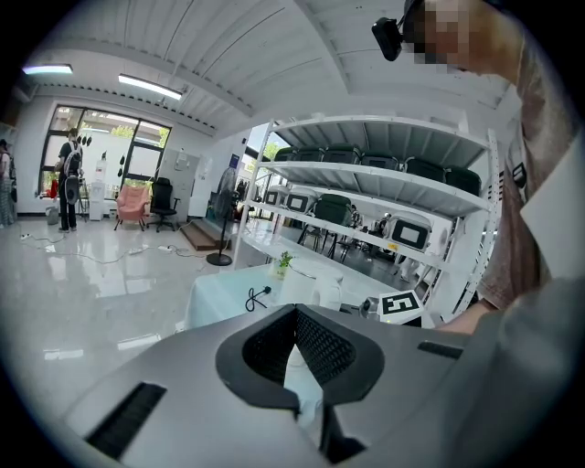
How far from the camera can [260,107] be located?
6.918 feet

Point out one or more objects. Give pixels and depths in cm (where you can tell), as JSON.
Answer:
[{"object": "plant", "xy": [284, 263]}, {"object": "cord", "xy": [252, 297]}, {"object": "kettle", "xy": [300, 283], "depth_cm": 26.5}, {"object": "table", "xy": [215, 298], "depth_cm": 46.3}]

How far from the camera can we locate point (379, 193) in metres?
1.163

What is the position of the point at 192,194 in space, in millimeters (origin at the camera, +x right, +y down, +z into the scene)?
(-2731, -1094, 3207)

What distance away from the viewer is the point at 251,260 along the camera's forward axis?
7.705 feet

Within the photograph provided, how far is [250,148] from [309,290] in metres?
5.700

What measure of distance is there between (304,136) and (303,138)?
0.158 ft

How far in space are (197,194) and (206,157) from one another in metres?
1.103

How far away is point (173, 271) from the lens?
1.421 metres

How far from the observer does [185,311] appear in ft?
3.171

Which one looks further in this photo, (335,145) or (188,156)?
(188,156)

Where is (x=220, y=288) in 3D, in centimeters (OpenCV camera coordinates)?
(-30.8, 23.3, 53.2)

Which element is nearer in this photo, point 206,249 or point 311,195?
point 311,195

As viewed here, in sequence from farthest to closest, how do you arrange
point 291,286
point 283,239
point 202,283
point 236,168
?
1. point 236,168
2. point 283,239
3. point 202,283
4. point 291,286

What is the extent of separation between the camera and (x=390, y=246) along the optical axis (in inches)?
29.12

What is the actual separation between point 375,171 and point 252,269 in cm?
98.1

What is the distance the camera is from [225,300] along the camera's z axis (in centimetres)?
47.5

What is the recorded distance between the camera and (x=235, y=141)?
392.7 cm
